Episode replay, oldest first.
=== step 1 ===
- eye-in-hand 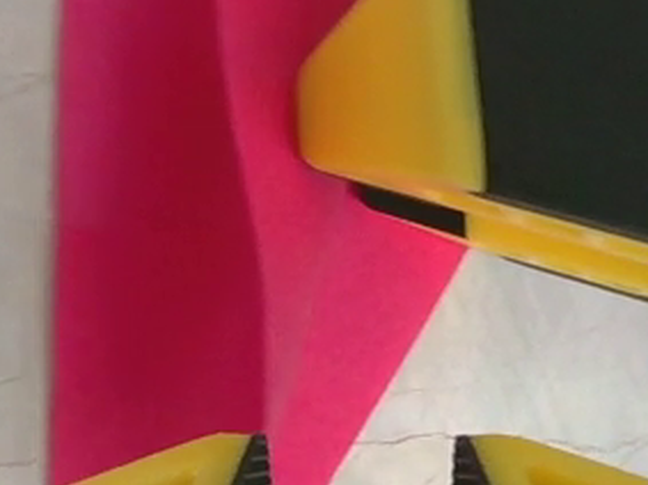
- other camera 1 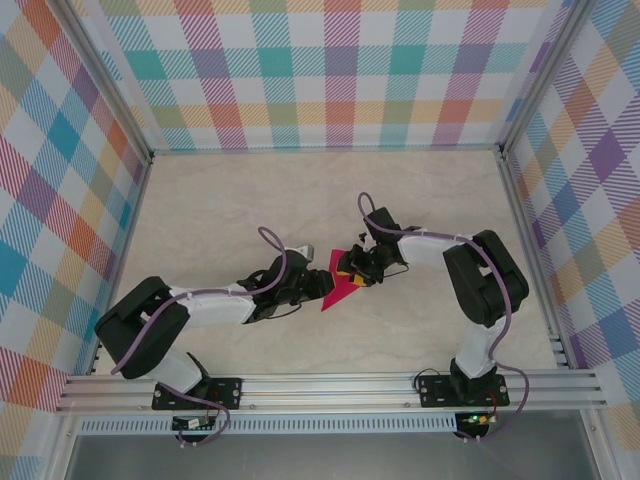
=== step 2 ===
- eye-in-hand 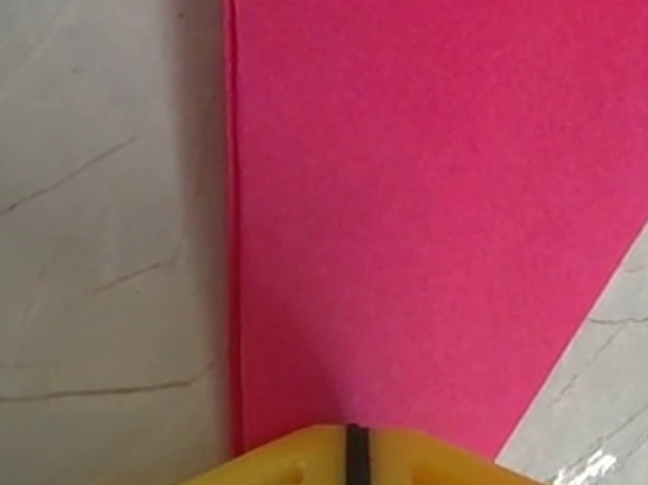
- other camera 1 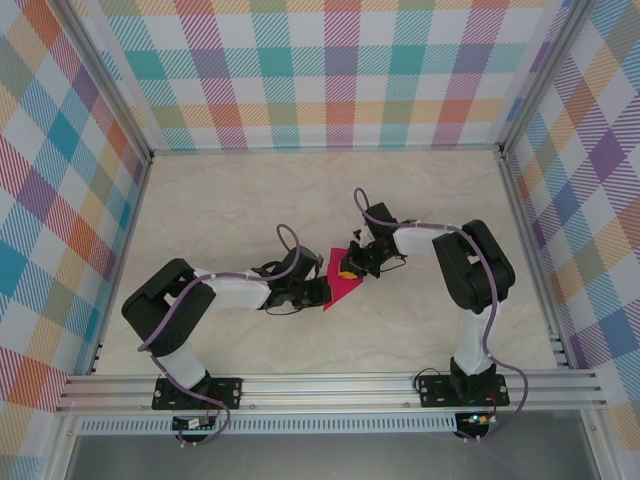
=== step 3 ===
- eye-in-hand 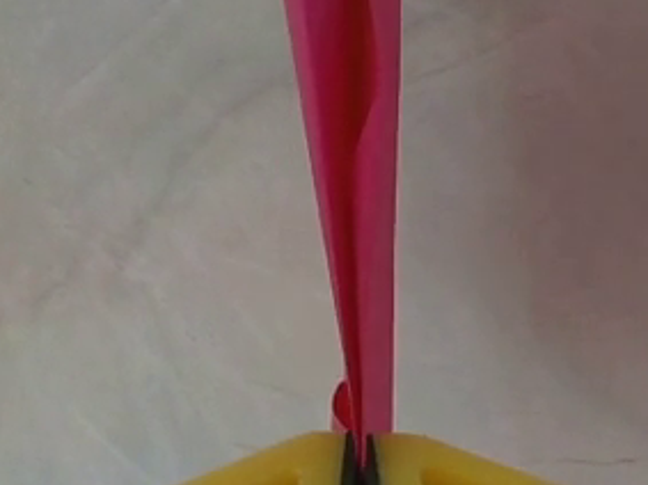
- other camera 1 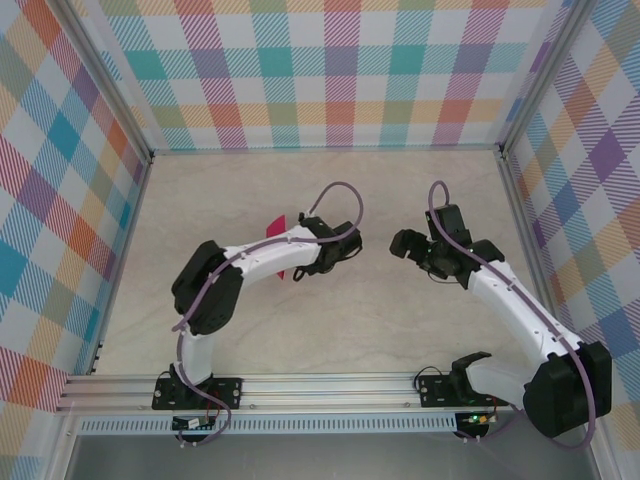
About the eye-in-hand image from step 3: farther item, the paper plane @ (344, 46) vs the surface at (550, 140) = The surface at (550, 140)
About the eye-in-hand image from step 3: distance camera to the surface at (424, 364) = 0.210 meters
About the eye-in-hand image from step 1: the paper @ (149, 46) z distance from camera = 0.143 meters
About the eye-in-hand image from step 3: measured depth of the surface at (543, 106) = 0.188 meters
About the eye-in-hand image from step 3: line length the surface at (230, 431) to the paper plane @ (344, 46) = 0.175 meters
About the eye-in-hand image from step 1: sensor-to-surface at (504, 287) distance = 0.198 meters
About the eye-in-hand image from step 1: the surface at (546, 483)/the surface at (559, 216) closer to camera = The surface at (546, 483)
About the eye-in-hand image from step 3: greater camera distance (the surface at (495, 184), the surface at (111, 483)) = The surface at (111, 483)
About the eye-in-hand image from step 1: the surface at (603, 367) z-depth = 0.221 meters
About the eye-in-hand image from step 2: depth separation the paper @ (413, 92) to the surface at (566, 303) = 0.022 meters
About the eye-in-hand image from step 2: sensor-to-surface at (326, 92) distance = 0.087 meters
